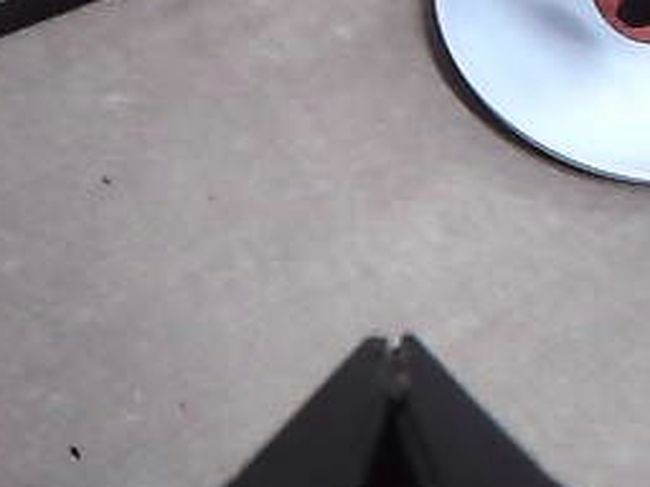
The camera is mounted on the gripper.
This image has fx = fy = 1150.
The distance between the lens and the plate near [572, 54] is 56.0 cm.
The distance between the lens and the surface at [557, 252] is 51.3 cm.
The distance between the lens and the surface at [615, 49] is 56.4 cm.
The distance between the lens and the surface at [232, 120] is 53.4 cm.
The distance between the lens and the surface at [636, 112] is 54.6 cm.
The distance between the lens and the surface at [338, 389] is 11.5 cm.
